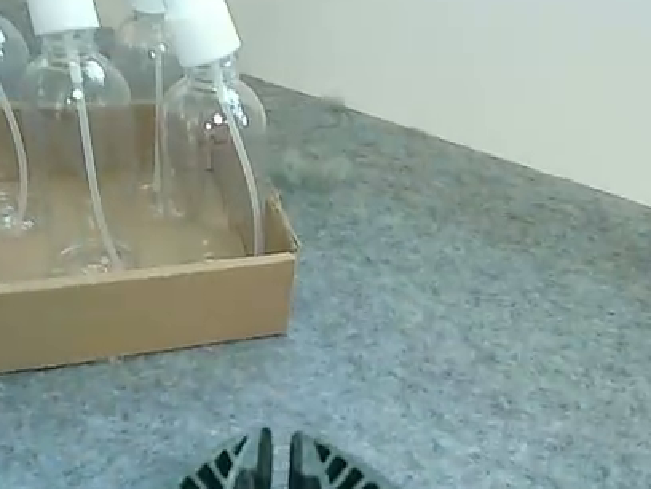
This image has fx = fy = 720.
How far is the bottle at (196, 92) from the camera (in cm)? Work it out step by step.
Physical size ~ 3.1 cm
Edge pixels: (166, 95), (249, 89)
Apparent size = sqrt((249 - 166)**2 + (95 - 89)**2) = 83 px
Depth = focal length * physical size / apparent size = 720 * 3.1 / 83 = 26.9 cm
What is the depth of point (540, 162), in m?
0.443
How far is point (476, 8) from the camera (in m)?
0.414
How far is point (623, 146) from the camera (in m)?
0.413
